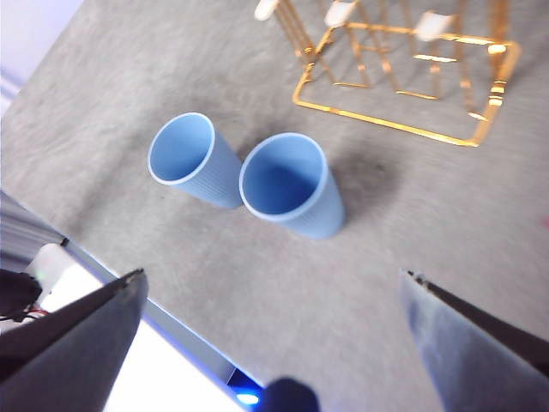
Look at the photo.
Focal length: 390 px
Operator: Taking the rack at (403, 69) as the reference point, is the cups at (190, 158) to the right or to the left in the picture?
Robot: Left.
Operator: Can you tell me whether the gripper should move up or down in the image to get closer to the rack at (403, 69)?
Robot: Up.
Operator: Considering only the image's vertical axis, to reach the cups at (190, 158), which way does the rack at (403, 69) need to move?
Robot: Down.
